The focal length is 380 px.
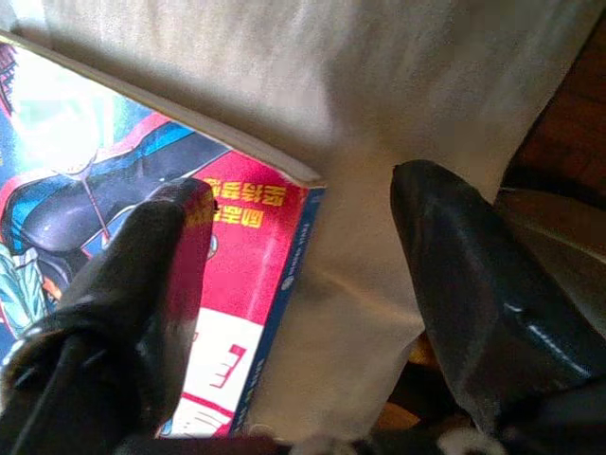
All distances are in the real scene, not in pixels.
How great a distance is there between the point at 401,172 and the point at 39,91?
12.9 cm

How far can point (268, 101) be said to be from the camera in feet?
0.363

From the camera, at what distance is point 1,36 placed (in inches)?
5.22

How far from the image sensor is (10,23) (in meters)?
0.138

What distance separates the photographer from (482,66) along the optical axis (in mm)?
98

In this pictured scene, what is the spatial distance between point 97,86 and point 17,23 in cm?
4.7

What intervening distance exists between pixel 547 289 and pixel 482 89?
0.064 meters

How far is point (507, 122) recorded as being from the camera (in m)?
0.104

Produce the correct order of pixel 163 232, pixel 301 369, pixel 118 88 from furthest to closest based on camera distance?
1. pixel 301 369
2. pixel 118 88
3. pixel 163 232

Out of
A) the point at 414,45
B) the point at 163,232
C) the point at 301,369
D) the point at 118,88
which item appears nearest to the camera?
the point at 163,232

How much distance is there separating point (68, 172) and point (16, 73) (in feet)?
0.126

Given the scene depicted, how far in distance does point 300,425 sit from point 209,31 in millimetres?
155

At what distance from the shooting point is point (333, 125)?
0.107 metres

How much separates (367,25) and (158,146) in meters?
0.072

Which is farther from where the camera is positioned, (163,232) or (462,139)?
(462,139)

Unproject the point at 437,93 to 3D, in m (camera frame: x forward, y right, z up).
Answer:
(0.101, 0.037, 0.035)

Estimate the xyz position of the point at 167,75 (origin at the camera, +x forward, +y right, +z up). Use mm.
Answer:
(116, -41, 46)

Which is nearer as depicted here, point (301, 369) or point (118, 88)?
point (118, 88)

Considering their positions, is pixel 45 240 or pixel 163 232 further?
pixel 45 240

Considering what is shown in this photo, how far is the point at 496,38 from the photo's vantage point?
0.312ft

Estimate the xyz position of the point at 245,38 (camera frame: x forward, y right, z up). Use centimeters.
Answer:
(10.5, -1.5, 5.2)

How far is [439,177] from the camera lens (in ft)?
0.291

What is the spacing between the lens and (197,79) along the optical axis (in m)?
0.113
